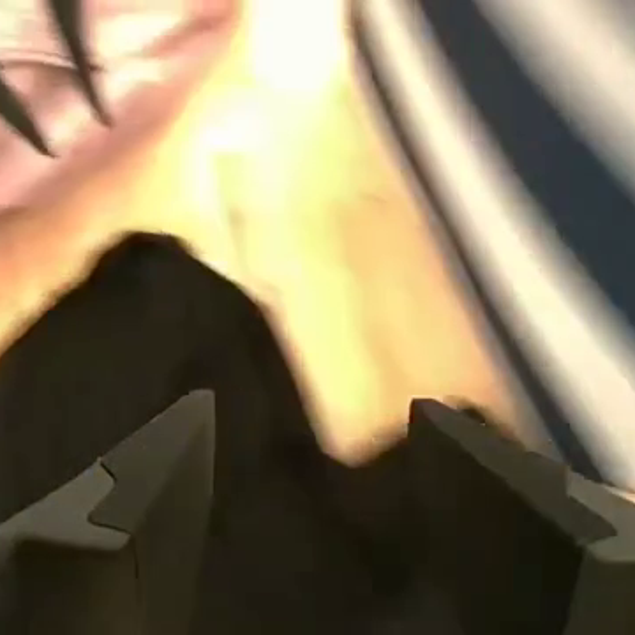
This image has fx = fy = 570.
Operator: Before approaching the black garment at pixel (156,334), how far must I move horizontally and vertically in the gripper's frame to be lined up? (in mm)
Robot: left 74 mm and down 70 mm
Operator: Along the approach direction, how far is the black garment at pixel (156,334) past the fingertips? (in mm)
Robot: 221 mm
